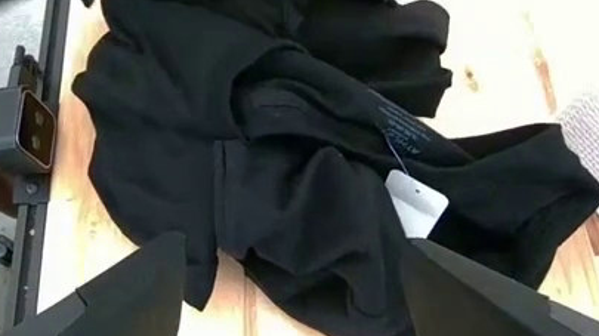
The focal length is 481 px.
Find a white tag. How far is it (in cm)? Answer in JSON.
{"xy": [414, 205], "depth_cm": 27.8}
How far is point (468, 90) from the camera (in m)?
0.361
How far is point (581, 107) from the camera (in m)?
0.290
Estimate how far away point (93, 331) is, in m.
0.063
